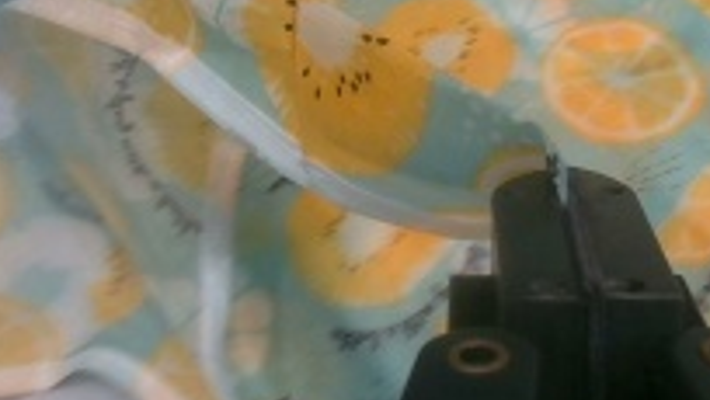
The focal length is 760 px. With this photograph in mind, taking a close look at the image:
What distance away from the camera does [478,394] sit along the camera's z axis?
66mm

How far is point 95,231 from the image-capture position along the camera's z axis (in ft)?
0.78

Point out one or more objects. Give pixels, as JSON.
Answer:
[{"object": "bag", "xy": [276, 102]}]

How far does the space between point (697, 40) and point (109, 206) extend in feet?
0.61

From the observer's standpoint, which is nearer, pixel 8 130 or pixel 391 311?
pixel 391 311

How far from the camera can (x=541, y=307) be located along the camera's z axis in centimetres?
7.9

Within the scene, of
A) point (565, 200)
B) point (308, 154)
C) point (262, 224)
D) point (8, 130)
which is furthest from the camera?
point (8, 130)

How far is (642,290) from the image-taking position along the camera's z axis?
3.04 inches

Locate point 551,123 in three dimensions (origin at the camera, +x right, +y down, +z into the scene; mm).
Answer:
(60, -23, 223)

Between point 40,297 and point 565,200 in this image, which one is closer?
point 565,200

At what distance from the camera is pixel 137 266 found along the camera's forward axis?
0.23m

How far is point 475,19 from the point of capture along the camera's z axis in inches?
9.74

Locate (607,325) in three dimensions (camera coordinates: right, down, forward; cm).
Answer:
(2.6, 1.3, 7.6)

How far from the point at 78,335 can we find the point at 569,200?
156 mm

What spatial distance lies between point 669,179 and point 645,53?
4.7cm

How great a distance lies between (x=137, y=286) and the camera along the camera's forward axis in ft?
0.73

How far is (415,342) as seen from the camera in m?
0.20

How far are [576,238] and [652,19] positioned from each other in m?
0.17
